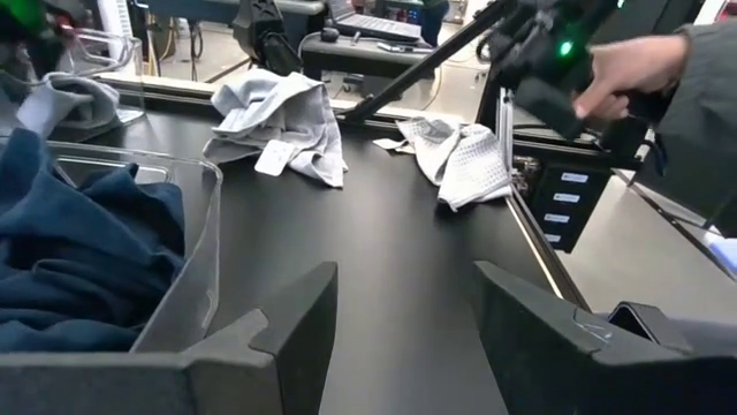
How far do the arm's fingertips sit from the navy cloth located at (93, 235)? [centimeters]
roughly 17.2cm
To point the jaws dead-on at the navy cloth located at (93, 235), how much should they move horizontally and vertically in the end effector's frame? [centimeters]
15.3cm left, 2.1cm down
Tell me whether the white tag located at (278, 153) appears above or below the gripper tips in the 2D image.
above
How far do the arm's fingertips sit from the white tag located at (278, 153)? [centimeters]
roughly 40.4cm
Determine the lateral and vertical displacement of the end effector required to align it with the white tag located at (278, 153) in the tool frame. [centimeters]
13.2cm left, 3.9cm down
